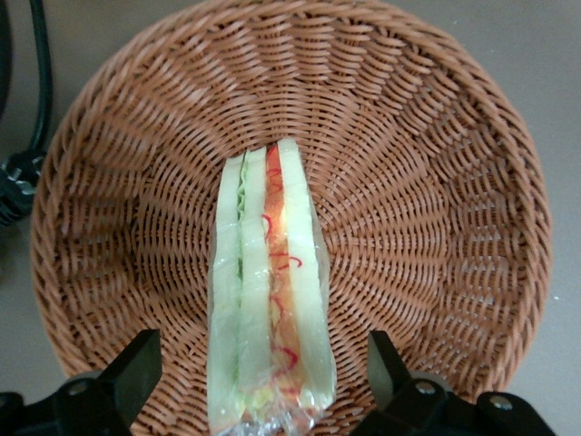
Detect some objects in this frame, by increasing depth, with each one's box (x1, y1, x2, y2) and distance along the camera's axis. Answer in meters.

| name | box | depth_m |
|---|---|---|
| wrapped sandwich | [207, 139, 336, 435] | 0.133 |
| brown wicker basket | [32, 0, 551, 435] | 0.235 |

